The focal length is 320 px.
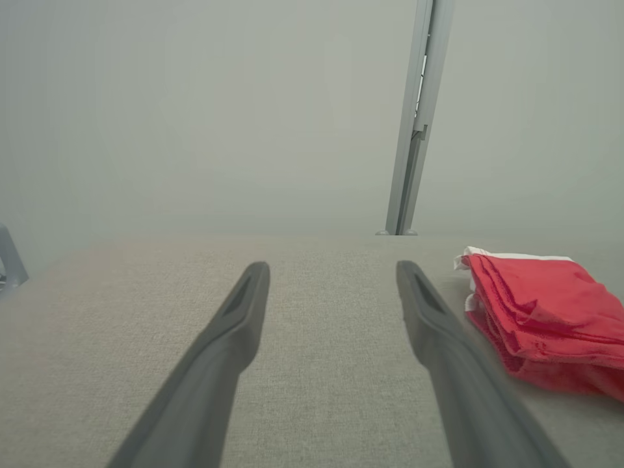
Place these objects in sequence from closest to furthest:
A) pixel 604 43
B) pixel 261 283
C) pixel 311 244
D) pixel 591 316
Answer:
pixel 261 283 → pixel 591 316 → pixel 311 244 → pixel 604 43

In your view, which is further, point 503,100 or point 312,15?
point 503,100

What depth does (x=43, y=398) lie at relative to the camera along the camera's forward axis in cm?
22.4

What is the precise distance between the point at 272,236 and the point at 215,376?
0.408 meters

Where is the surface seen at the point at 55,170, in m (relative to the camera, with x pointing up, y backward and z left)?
(0.141, -0.746, 0.571)

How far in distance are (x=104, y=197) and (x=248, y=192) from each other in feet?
1.095

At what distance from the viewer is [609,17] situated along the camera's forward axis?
601 millimetres

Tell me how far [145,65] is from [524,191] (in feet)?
2.972

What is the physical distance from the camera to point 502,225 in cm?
80.8

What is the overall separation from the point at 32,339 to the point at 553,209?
1.026 metres

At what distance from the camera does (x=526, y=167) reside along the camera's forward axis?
0.742 m

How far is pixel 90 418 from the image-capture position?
0.211 metres

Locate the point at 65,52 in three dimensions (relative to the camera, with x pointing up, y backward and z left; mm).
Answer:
(353, -647, 478)

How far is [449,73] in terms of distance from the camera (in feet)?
2.190

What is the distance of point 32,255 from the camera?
0.839m

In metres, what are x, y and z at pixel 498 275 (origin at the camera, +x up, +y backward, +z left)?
(-0.036, -0.257, -0.159)

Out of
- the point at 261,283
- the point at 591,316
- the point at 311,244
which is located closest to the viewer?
the point at 261,283

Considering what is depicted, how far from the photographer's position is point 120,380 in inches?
9.28

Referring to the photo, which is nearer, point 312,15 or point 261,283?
point 261,283

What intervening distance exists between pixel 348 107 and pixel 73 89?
0.561 m

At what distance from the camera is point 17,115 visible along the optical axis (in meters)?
0.694

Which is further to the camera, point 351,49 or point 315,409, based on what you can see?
point 351,49

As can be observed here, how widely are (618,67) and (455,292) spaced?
751mm
